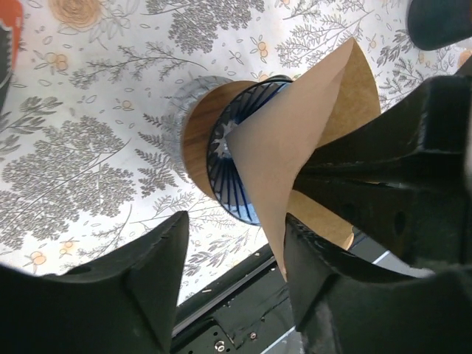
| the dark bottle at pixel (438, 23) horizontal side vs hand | Right. |
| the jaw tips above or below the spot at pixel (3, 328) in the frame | Above. |
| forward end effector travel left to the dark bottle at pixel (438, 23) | 0.316m. |
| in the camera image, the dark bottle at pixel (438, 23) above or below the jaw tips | Above. |
